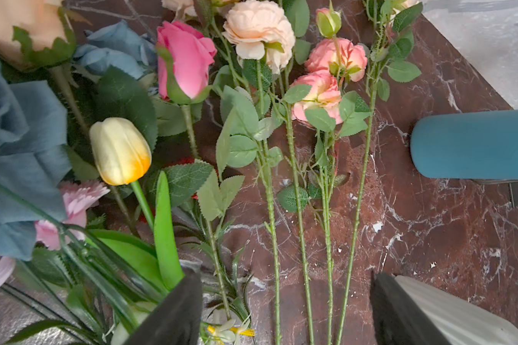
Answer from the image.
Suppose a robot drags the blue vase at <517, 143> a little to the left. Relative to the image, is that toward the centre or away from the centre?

toward the centre

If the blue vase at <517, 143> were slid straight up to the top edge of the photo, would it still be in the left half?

no

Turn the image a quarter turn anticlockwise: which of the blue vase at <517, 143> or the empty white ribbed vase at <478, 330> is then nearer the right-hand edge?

the empty white ribbed vase

